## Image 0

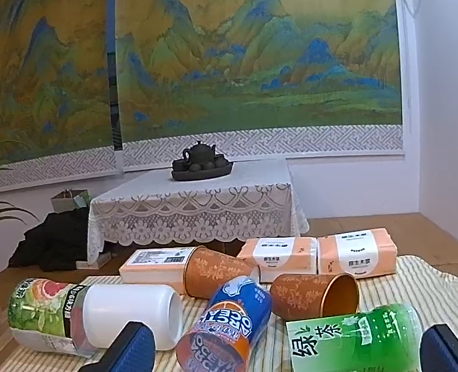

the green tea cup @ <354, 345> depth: 28cm
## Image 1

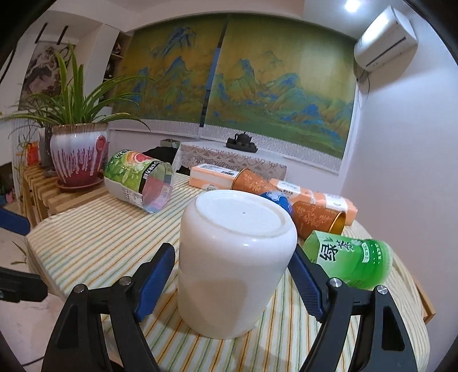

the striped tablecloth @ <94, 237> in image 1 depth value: 17cm
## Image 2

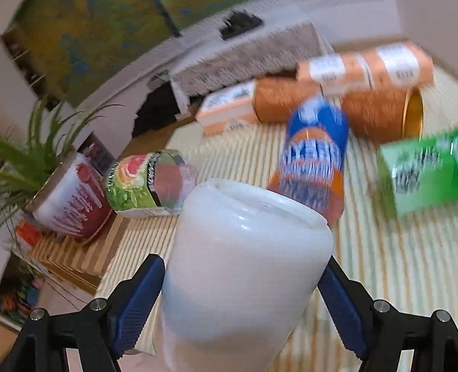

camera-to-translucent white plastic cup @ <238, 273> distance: 8cm
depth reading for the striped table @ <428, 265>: 13cm
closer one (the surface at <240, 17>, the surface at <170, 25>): The surface at <240, 17>
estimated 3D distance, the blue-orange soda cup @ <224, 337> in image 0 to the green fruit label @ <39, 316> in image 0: 21cm
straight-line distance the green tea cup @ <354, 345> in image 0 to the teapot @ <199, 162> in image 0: 123cm
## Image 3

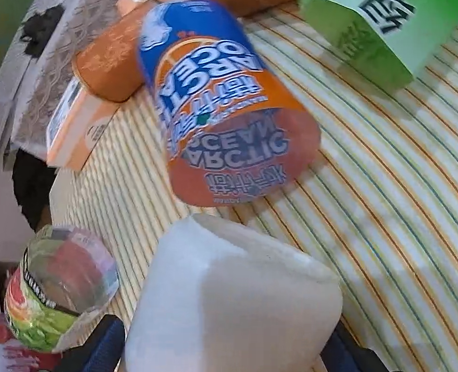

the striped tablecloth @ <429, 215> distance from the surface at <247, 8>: 16cm
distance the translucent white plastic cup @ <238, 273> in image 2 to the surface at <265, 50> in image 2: 101cm
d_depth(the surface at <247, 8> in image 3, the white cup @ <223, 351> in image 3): 10cm
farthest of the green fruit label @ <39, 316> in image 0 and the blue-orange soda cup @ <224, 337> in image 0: The green fruit label
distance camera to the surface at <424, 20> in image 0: 152cm
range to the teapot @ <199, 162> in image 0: 147cm
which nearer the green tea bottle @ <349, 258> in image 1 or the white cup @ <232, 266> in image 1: The white cup
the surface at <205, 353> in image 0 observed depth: 30cm
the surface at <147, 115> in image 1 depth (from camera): 180cm
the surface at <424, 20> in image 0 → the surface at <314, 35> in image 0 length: 55cm
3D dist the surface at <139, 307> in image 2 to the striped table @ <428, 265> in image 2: 20cm
